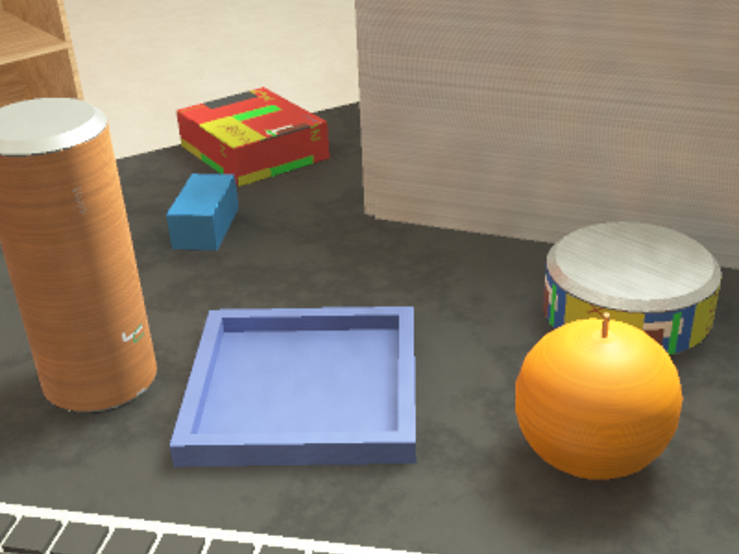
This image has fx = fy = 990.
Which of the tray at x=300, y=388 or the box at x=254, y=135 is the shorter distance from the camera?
The tray
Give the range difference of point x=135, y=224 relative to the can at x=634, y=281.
15 cm
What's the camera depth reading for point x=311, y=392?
46 cm
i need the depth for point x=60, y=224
40 cm
